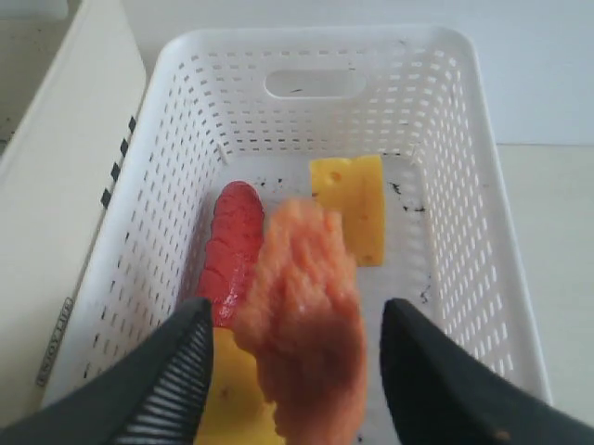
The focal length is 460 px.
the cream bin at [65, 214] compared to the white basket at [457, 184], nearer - the cream bin
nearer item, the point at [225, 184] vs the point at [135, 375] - the point at [135, 375]
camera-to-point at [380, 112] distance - 25.0 centimeters
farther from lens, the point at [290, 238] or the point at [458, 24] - the point at [458, 24]
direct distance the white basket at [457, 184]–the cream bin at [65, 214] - 15.5 centimeters
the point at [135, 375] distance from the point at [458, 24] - 20.8 centimeters
